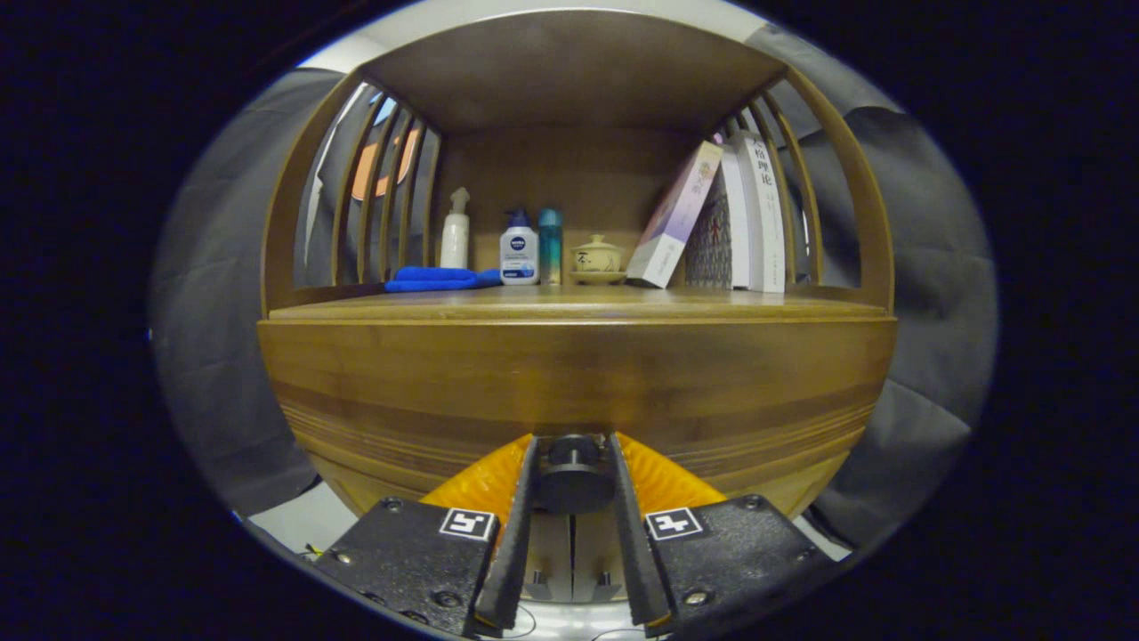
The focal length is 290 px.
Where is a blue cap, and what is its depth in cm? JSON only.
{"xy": [547, 216], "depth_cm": 42.1}
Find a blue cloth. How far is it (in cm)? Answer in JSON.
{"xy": [416, 279], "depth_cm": 33.0}
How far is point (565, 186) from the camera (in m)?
0.441
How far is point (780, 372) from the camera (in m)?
0.135
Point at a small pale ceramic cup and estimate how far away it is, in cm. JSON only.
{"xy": [599, 255], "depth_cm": 38.8}
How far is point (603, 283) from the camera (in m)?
0.405
